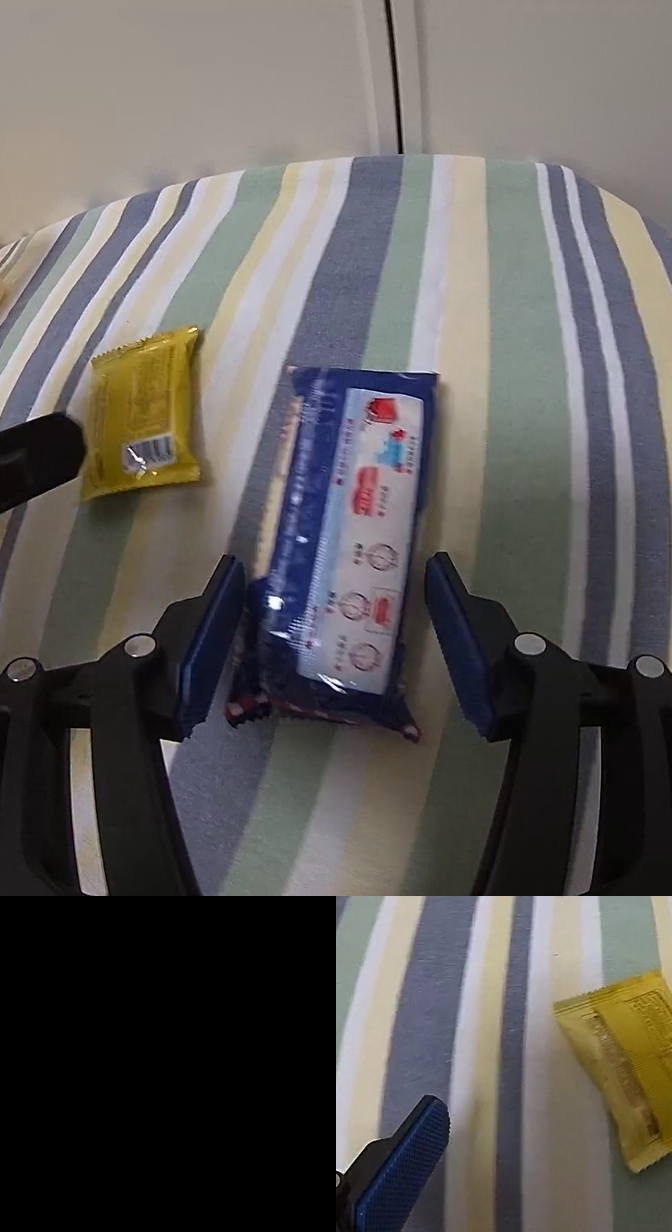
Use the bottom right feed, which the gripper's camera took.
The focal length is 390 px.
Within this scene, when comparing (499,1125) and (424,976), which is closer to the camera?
(499,1125)

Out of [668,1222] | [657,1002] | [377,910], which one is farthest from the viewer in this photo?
[377,910]

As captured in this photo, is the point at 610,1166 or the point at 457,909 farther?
the point at 457,909

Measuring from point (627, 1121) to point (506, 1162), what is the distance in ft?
0.165

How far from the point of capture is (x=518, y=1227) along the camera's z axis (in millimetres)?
145

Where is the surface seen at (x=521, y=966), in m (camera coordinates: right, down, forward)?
(0.008, -0.046, 0.181)

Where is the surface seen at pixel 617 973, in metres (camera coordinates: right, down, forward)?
(0.055, -0.044, 0.180)

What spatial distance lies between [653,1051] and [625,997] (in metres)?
0.028

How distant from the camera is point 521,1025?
172mm

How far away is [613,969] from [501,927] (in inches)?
2.36

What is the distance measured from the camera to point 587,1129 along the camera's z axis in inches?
6.18

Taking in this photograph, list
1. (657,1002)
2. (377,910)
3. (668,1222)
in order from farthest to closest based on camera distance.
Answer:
(377,910)
(657,1002)
(668,1222)

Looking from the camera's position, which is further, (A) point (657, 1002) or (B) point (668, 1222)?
(A) point (657, 1002)

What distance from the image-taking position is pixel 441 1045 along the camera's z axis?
0.554 feet

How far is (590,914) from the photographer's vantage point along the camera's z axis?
0.627 feet

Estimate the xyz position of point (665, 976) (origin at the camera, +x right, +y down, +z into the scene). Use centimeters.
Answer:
(8.0, -4.3, 18.0)

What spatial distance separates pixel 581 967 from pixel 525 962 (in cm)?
2.7

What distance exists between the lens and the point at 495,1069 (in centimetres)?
16.6

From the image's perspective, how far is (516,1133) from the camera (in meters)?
0.157

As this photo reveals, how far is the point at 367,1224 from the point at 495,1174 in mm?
83

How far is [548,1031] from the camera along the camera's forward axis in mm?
171

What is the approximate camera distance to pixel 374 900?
0.634ft

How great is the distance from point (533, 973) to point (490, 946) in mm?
26
